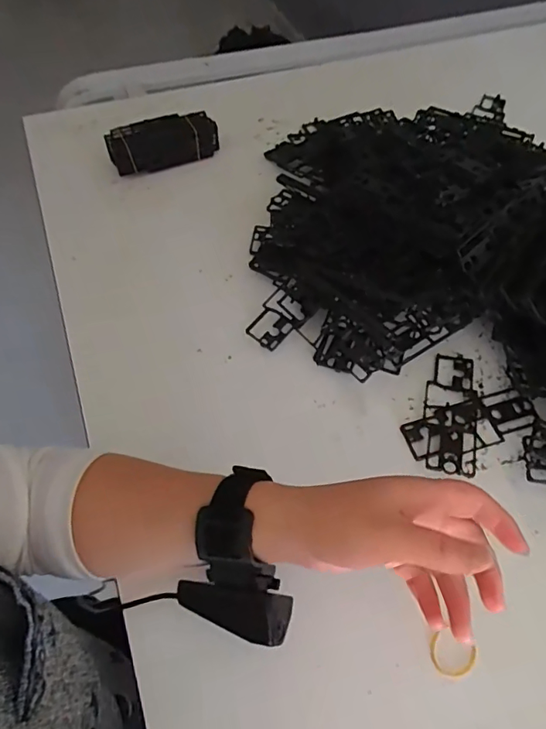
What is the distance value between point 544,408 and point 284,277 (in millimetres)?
267

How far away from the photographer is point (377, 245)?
0.485 meters

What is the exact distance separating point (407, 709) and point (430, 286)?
1.117 ft

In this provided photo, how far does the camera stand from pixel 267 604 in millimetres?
297

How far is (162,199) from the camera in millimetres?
602

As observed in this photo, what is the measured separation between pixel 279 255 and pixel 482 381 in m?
0.236

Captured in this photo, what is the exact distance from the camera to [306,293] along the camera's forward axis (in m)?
0.489

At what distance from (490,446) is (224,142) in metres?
0.498

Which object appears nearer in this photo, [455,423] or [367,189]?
[455,423]

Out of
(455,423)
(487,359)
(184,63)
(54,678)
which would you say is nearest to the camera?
(54,678)

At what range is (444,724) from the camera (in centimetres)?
33.0

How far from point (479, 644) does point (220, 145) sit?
1.979 ft

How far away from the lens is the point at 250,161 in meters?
0.638

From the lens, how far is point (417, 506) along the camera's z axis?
27.7 cm

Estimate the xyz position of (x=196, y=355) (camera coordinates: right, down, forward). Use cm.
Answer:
(-7.2, -0.9, 47.0)

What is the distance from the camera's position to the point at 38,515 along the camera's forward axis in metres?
0.332

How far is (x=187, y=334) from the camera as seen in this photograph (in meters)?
0.468

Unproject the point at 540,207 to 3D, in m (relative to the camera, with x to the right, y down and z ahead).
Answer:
(0.253, -0.149, 0.466)

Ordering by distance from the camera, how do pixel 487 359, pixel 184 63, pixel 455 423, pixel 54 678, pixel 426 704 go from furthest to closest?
pixel 184 63 → pixel 487 359 → pixel 455 423 → pixel 426 704 → pixel 54 678

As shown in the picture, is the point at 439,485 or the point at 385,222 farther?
the point at 385,222

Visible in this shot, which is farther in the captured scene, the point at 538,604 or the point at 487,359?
the point at 487,359

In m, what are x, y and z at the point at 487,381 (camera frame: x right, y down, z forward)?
(0.198, 0.016, 0.456)

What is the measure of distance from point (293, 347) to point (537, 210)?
0.867 feet
